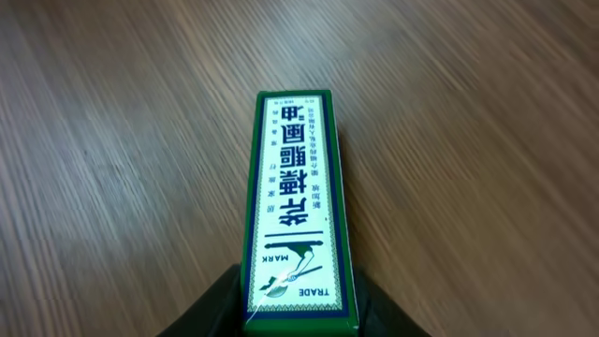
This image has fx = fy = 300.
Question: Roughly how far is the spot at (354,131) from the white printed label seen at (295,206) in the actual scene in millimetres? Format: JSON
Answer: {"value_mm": 66}

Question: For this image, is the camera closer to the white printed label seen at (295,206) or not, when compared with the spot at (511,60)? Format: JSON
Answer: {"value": true}

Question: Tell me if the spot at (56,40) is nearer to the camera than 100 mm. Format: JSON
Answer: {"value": false}

